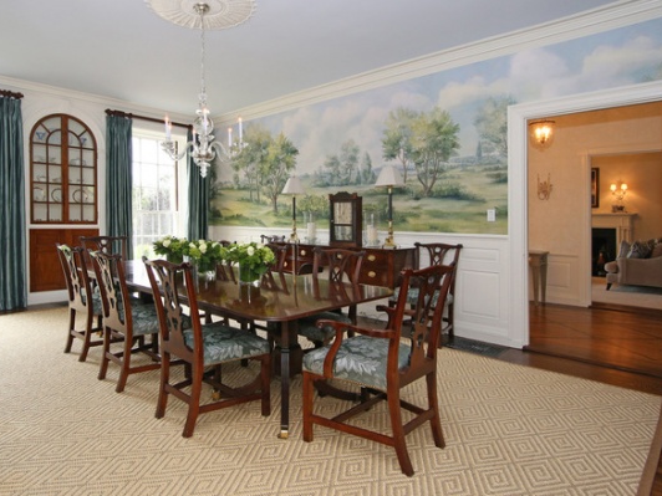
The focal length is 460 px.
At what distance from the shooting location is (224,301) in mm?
2704

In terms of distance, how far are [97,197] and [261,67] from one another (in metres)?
3.17

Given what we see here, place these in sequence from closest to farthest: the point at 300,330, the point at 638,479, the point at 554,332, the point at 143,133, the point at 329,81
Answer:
the point at 638,479 → the point at 300,330 → the point at 554,332 → the point at 329,81 → the point at 143,133

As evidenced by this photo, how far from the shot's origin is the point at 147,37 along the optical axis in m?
4.41

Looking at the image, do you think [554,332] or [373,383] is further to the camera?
[554,332]

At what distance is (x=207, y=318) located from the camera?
13.9 feet

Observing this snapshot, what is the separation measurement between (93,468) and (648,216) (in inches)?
425

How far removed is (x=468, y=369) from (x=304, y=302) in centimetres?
171

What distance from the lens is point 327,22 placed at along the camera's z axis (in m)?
4.06

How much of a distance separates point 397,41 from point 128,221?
4.60 m

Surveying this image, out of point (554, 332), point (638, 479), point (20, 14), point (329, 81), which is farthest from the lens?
point (329, 81)

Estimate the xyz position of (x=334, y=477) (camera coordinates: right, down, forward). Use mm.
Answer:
(15, 1070, 2127)

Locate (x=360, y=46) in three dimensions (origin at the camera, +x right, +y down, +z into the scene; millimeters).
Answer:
(296, -2031, 4610)

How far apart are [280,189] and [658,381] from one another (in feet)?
16.3

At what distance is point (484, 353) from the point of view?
4.13m

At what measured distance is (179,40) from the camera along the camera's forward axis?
4474 millimetres

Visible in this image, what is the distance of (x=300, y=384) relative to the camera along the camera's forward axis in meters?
3.29

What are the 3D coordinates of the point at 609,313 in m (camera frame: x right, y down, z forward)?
(3.56, 0.84, 5.81)

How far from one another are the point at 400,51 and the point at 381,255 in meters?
2.13

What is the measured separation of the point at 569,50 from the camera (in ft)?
13.1

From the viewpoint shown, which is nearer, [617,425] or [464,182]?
[617,425]

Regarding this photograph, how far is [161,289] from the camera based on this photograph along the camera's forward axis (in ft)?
9.47

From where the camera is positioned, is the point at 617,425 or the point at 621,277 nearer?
the point at 617,425
